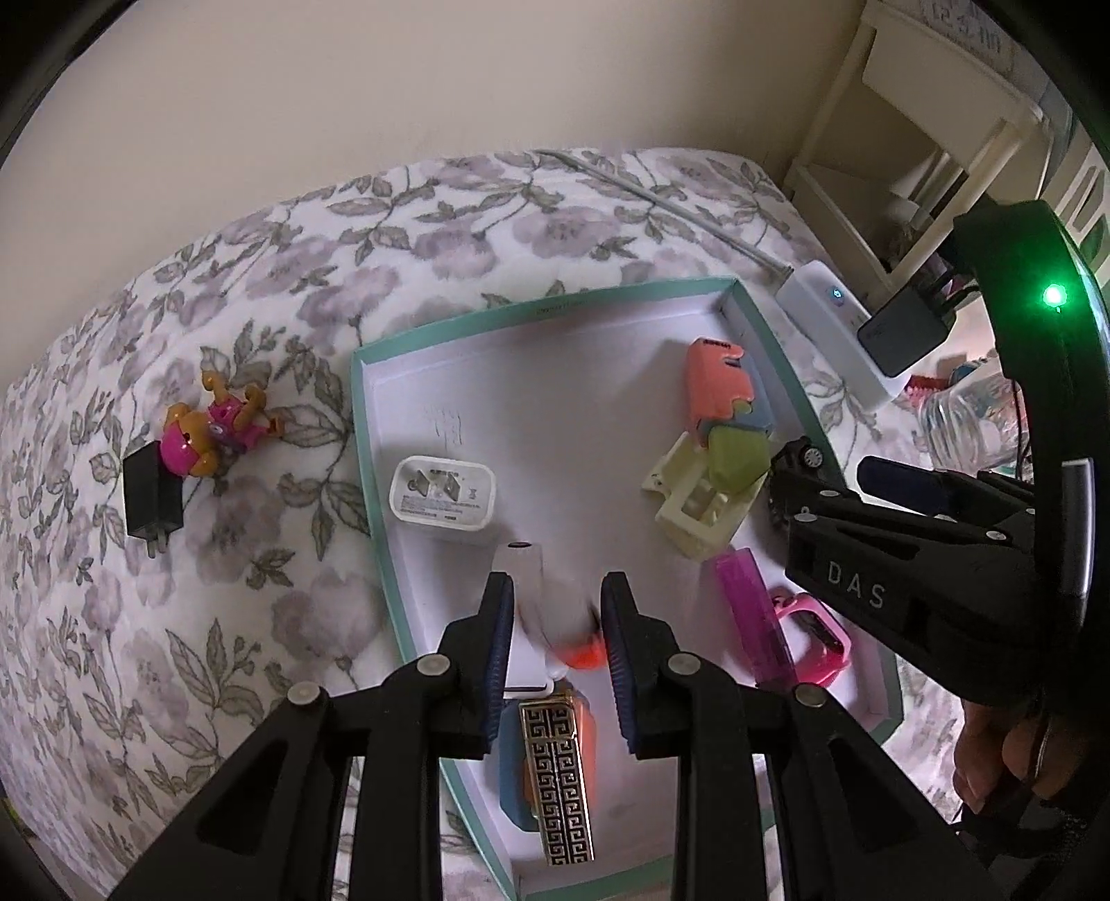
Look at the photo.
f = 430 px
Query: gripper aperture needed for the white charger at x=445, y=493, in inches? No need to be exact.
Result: 1 inch
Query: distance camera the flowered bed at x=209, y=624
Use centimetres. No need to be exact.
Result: 17 centimetres
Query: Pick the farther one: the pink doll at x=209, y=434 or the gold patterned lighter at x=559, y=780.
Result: the pink doll
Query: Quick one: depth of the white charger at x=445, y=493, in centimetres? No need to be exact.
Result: 16 centimetres
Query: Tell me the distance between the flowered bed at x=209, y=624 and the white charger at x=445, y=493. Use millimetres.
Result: 175 millimetres
